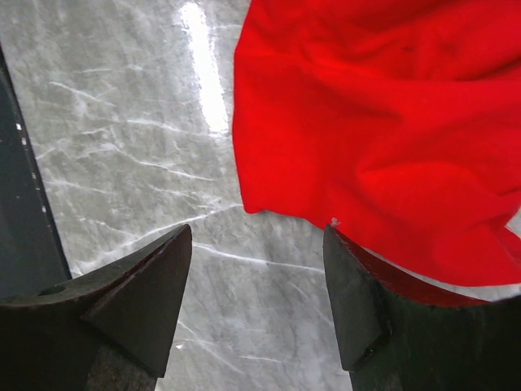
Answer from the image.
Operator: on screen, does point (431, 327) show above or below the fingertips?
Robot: below
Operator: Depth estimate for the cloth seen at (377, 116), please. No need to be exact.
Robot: ~0.15 m
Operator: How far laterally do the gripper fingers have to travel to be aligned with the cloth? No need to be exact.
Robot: 0.06 m to the right
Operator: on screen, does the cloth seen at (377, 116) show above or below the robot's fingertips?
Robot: above
